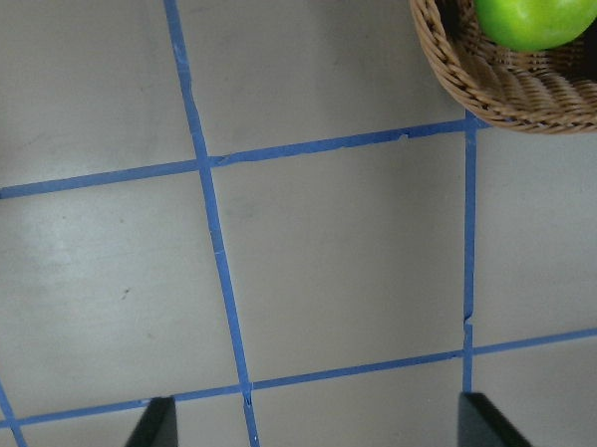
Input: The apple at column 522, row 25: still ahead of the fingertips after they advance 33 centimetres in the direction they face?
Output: nope
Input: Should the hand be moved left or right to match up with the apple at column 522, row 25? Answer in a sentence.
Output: From the hand's current position, the apple at column 522, row 25 is to the right.
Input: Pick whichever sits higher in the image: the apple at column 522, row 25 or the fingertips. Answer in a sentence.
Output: In the image, the apple at column 522, row 25 appears higher than the fingertips.
